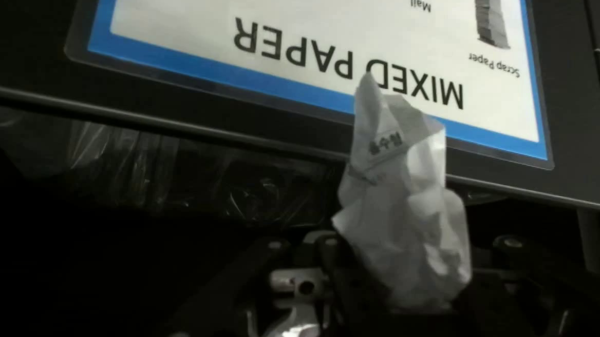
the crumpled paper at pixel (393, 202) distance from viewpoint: 114 millimeters
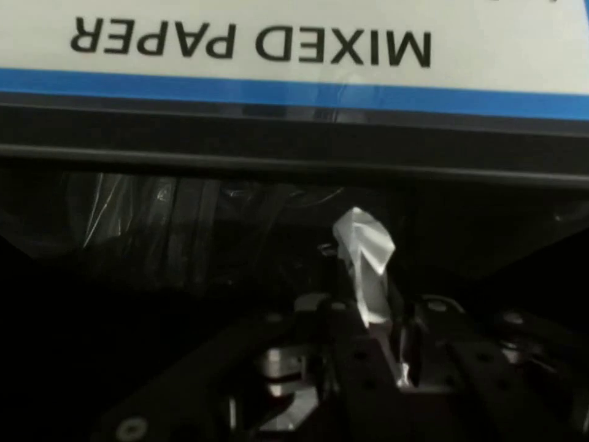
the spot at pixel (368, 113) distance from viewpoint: 173 millimeters
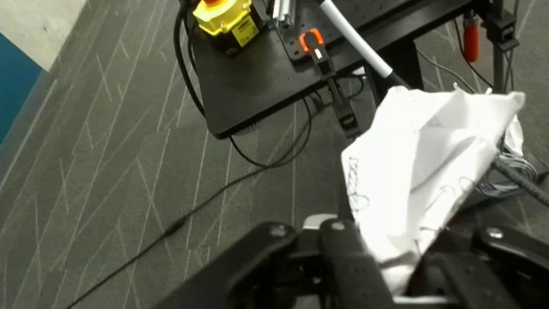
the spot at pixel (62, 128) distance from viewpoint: 2223 millimeters
